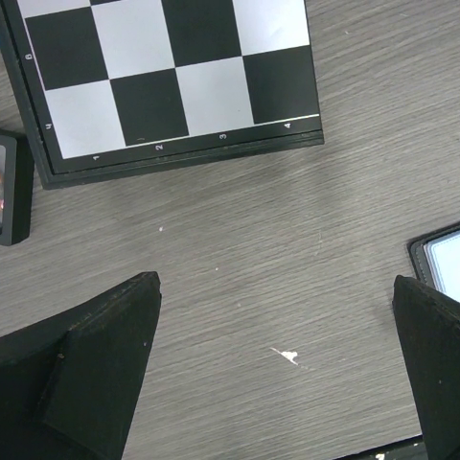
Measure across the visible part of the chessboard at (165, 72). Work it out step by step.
Actual span ≈ 15.7 cm
Opposite edges: (15, 94), (310, 52)
Span in pixels = √((310 - 15)² + (94 - 52)²) = 298 px
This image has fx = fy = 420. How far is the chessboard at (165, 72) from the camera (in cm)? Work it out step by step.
Distance from the camera = focal length · actual span / span in pixels = 420 · 15.7 / 298 = 22.1 cm
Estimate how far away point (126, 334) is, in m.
0.116
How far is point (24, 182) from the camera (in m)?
0.259
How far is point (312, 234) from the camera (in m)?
0.278
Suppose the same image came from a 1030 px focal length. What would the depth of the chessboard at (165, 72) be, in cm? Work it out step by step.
Distance from the camera = focal length · actual span / span in pixels = 1030 · 15.7 / 298 = 54.3 cm
